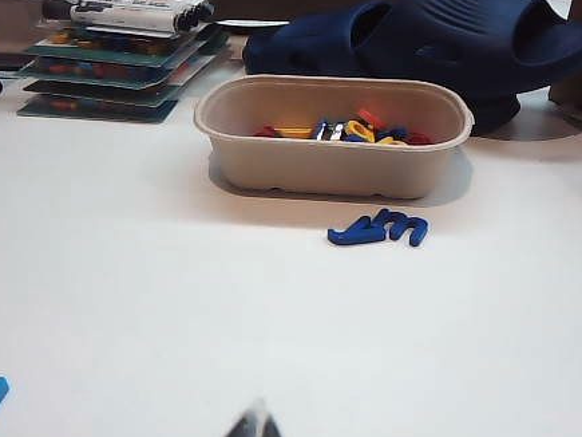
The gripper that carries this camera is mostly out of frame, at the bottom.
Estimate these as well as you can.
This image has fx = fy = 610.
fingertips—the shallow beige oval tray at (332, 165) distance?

From the end effector fingertips to the shallow beige oval tray it is 30.7 cm.

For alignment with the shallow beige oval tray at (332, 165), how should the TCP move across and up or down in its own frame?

The sideways and vertical offset from the gripper's axis to the shallow beige oval tray at (332, 165) is 1.5 cm right and 10.9 cm down.

